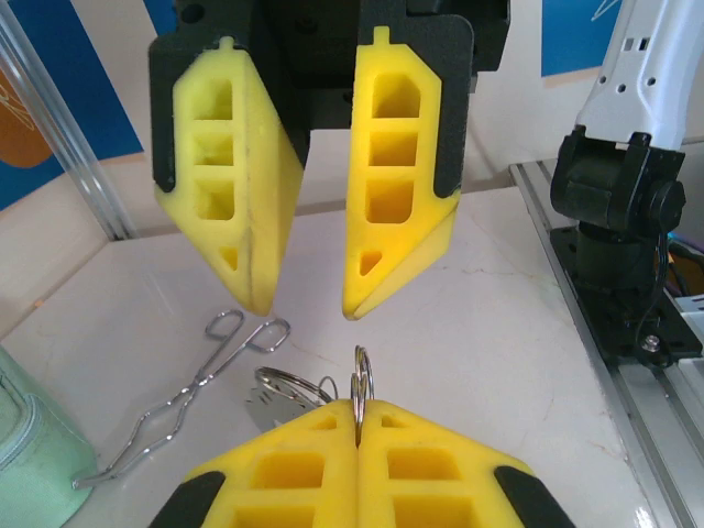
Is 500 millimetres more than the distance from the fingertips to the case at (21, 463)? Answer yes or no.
Yes.
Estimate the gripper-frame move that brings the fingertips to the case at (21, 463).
Left 231 millimetres, down 180 millimetres and forward 136 millimetres.
